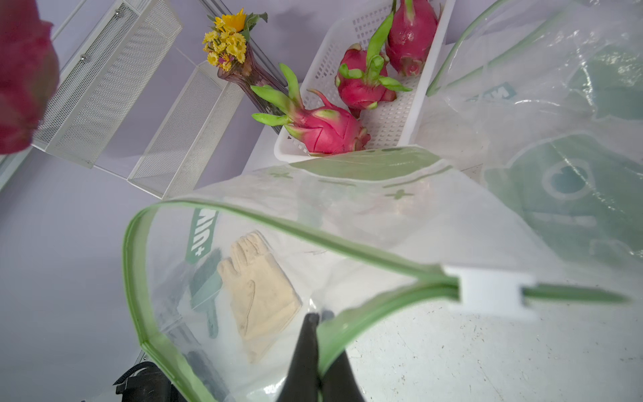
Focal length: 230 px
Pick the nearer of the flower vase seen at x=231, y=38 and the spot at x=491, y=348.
The spot at x=491, y=348.
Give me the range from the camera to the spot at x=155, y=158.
Roughly 54.3 cm.
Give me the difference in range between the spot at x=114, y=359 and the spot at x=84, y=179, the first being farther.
Roughly 10.9 cm.
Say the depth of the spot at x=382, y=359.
Roughly 29.3 cm.
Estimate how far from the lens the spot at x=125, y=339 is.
Roughly 60.3 cm.
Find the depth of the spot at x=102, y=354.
Roughly 57.4 cm.
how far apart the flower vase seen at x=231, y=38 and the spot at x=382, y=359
Roughly 54.9 cm.
